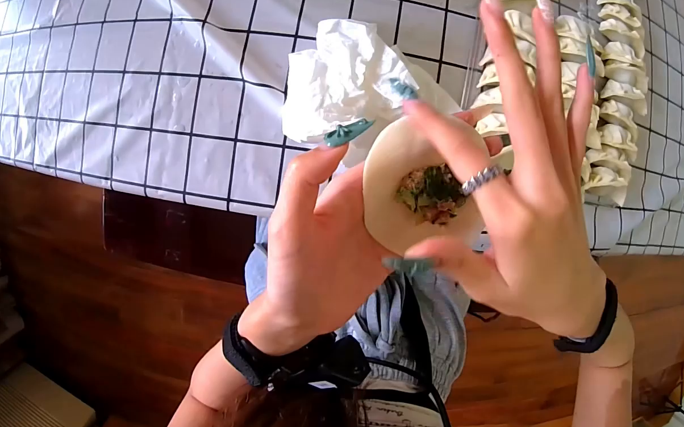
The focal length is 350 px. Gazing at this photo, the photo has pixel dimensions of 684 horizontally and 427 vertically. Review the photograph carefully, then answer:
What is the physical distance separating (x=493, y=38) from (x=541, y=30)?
2.5 centimetres

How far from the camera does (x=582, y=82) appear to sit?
121mm

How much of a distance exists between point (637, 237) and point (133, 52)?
1.807ft

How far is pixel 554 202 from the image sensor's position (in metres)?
0.127

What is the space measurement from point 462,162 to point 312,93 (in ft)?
0.407

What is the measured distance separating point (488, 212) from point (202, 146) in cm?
21.8

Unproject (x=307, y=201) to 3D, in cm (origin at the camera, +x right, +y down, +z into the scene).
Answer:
(-1.5, -0.5, 15.0)

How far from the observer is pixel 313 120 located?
0.733 feet

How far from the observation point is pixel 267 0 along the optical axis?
9.28 inches

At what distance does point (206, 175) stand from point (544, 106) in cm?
23.9

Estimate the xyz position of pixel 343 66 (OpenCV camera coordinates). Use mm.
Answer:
(1, -101, 226)

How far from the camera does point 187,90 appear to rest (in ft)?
0.816

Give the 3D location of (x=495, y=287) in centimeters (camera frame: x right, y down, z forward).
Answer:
(7.0, 3.5, 14.7)

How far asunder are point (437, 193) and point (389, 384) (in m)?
0.263

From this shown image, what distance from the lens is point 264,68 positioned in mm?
247

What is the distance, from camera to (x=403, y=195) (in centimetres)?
17.9

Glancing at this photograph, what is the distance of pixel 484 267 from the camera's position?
145 millimetres

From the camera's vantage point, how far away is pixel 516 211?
129 millimetres
